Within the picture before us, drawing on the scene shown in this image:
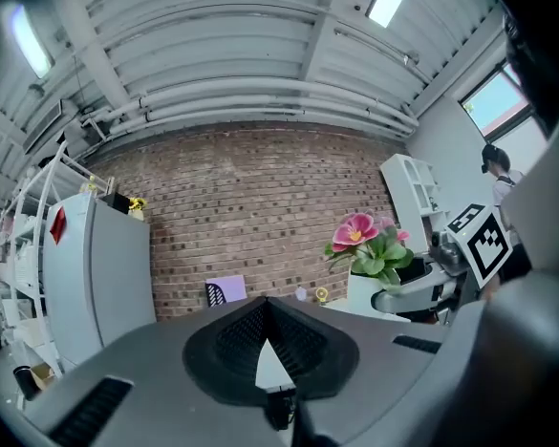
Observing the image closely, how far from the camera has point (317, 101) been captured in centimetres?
125.6

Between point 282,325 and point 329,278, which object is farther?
point 329,278

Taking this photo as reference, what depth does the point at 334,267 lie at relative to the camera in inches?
44.02

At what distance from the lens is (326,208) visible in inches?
48.81

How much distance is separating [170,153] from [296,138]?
1.275 m

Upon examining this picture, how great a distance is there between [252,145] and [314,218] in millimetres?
892

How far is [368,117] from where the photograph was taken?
4.713 feet

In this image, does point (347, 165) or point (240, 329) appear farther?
point (347, 165)

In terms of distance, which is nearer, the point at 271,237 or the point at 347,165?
the point at 271,237

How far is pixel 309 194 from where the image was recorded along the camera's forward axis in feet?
4.072

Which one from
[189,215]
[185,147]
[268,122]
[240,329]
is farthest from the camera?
[268,122]

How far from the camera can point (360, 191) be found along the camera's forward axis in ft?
4.542

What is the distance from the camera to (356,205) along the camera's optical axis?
1324mm

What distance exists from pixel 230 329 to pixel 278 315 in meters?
0.034

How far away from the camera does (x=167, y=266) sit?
86.6cm

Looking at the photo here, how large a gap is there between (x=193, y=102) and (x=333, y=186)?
152.4 cm

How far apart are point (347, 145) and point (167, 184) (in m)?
1.943

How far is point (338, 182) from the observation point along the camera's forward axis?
4.420 feet

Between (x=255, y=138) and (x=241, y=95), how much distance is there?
17.99 inches

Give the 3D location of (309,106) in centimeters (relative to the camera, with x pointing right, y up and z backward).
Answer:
(32.6, 123.3, -126.9)

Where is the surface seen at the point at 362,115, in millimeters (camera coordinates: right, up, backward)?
(1039, 1333, -1409)

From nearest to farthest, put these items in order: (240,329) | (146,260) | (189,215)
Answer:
(240,329), (146,260), (189,215)

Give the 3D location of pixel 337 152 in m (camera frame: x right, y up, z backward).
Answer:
(0.655, 0.793, -1.468)
